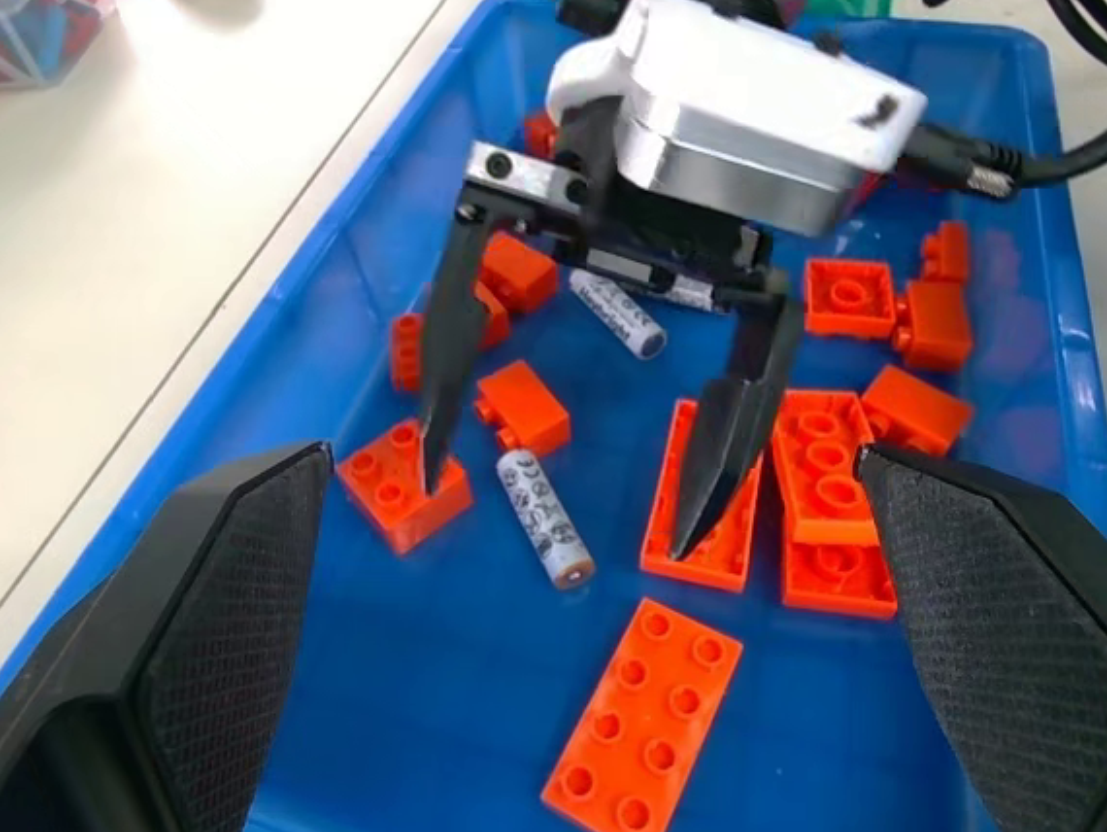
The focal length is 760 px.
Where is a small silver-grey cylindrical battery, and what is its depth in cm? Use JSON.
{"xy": [544, 518], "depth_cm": 22.7}
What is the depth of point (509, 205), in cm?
17.5
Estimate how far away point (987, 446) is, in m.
0.216
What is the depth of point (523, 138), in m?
0.353
